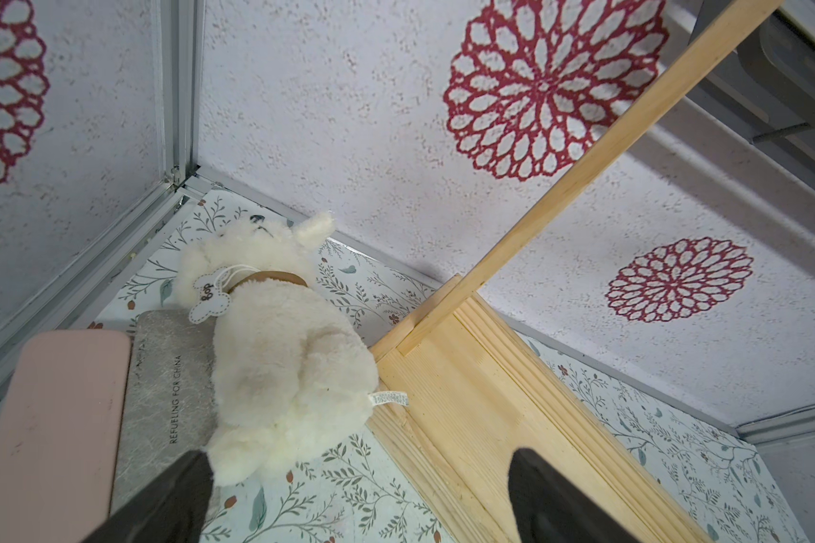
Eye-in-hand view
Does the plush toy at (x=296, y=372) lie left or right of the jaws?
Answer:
Left.
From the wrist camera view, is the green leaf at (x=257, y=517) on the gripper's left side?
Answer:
Yes.
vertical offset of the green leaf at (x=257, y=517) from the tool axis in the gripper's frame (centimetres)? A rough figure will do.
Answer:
Down 19 cm.
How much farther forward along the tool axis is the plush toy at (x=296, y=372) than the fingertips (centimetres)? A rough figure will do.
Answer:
11 cm.
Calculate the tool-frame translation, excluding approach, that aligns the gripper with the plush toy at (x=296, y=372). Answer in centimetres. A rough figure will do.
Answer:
Left 5 cm; down 6 cm.
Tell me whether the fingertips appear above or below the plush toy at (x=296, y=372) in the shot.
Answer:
Below.
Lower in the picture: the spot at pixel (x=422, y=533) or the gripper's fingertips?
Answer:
The spot at pixel (x=422, y=533).
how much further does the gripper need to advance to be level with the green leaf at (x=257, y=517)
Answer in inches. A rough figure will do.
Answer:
4 in.
